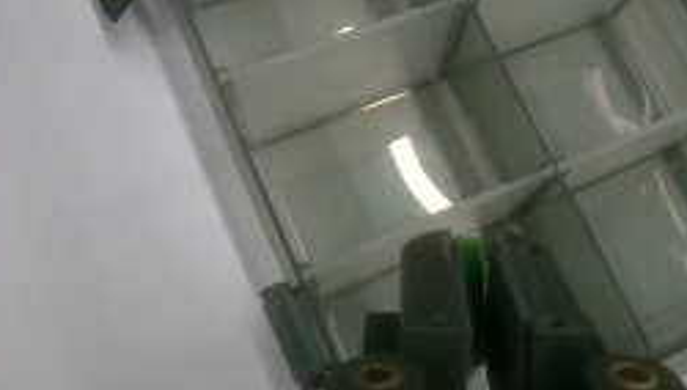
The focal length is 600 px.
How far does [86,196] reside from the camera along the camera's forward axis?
171 millimetres

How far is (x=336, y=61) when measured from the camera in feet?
0.482

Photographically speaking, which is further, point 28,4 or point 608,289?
point 28,4

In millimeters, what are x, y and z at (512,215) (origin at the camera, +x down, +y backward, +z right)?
(6, -164, 48)

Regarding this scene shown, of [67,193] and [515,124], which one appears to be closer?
[515,124]

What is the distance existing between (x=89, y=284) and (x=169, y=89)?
0.193 feet

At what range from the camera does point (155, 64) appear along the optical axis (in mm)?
182

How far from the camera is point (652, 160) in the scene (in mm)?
173

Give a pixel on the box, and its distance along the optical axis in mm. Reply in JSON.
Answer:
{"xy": [245, 97], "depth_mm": 146}

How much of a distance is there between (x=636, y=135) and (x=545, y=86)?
0.049m

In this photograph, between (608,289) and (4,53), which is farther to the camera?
(4,53)

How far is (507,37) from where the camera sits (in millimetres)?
172

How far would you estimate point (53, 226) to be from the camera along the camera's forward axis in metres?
0.169

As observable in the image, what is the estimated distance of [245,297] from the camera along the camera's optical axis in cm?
16.3

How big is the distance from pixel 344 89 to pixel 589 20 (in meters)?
0.084

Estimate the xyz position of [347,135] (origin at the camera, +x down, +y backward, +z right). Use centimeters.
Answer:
(-1.7, -17.5, 0.2)

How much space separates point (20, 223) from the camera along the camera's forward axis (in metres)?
0.169
